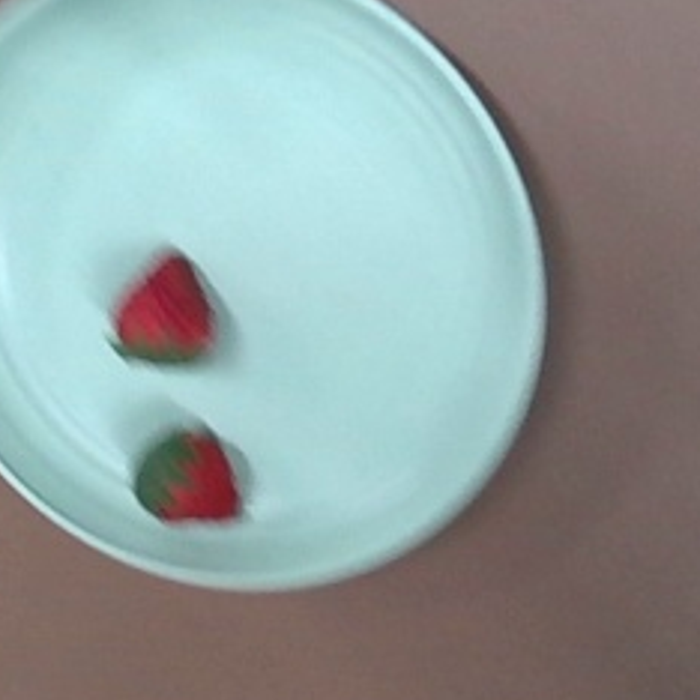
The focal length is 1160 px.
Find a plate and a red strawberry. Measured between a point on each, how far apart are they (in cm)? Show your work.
Plate: at (213, 103), depth ≈ 34.8 cm
Red strawberry: at (189, 486), depth ≈ 37.2 cm
Difference in the image plane ≈ 11.7 cm
Depth difference = 37.2 - 34.8 = 2.4 cm
Straight-line distance = √(difference in the image plane² + depth difference²) = √(11.7² + 2.4²) = 11.9 cm
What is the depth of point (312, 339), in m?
0.37
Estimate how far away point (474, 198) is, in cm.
33.8
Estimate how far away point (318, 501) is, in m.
0.39
